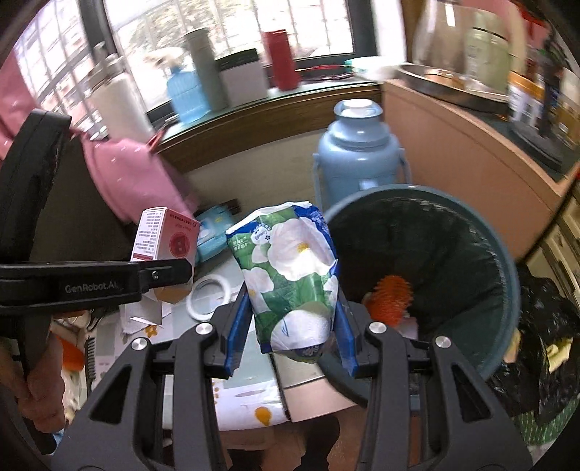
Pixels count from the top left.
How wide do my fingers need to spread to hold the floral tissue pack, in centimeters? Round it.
Roughly 4 centimetres
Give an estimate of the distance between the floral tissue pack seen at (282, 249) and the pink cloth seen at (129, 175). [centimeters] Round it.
Roughly 39 centimetres
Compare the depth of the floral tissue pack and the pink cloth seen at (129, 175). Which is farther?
The pink cloth
